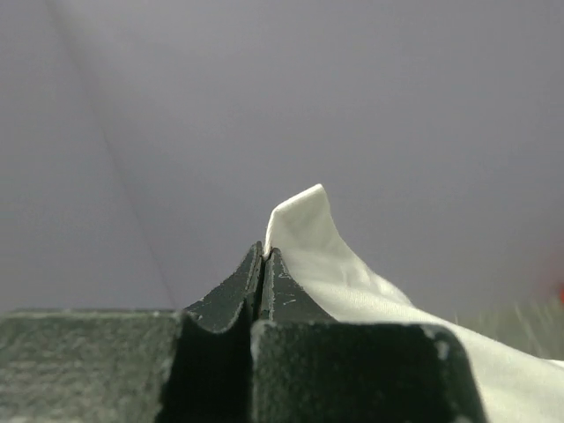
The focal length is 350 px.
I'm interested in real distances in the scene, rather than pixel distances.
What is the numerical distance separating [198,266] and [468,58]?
68.9 centimetres

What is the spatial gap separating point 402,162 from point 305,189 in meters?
0.204

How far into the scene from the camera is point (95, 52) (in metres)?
0.619

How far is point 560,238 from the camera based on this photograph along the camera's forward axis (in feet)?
2.535

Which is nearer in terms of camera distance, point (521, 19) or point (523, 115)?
point (521, 19)

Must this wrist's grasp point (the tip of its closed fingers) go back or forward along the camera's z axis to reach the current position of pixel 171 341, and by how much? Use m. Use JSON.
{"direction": "back", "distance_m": 0.115}

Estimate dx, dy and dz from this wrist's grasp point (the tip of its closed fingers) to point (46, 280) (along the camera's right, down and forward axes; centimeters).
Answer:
(-31.0, 7.3, 31.1)

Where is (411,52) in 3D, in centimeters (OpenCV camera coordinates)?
(23.6, -29.3, 62.0)

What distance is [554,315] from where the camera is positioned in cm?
84.9

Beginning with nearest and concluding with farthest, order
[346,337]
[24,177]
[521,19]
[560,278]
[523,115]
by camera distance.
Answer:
1. [346,337]
2. [24,177]
3. [521,19]
4. [523,115]
5. [560,278]

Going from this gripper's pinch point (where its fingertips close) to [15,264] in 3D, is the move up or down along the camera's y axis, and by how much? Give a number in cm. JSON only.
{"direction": "down", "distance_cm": 4.6}

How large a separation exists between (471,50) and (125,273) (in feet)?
2.501

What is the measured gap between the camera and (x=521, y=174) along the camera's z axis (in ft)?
2.337

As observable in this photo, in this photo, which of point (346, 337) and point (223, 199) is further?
point (223, 199)

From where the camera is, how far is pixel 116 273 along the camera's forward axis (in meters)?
0.622

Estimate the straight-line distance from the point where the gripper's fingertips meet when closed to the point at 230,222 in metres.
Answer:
0.610

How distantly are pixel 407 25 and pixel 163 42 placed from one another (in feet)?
1.428

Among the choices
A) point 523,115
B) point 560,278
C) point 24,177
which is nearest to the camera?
point 24,177

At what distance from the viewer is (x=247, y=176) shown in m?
0.711

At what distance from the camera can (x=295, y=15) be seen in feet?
1.959

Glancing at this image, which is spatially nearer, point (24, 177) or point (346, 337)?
point (346, 337)

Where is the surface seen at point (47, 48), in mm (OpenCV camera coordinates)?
(-381, -269, 556)

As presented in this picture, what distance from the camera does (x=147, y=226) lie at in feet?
2.469

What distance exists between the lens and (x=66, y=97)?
57.8 centimetres

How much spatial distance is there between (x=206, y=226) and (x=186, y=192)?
3.43 inches

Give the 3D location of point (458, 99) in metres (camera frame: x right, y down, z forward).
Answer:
(0.339, -0.219, 0.653)

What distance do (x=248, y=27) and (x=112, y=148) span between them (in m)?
0.353
